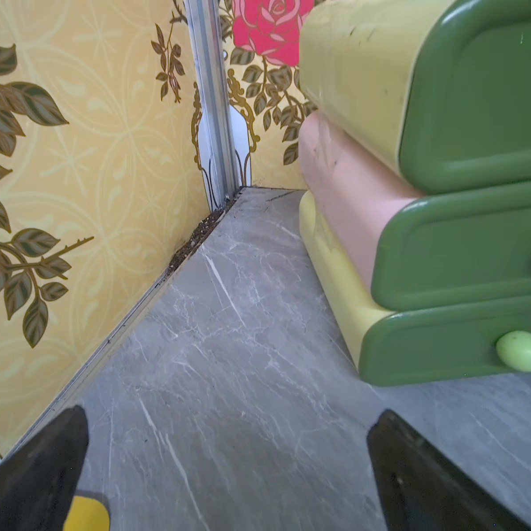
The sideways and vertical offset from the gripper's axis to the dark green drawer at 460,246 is 5.0 in to the right and 0.9 in up.
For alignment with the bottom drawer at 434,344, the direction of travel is right.
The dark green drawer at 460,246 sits 6.2 in from the camera.
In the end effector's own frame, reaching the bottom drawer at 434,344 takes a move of 5.6 in to the right, 1.9 in down and 3.5 in forward.
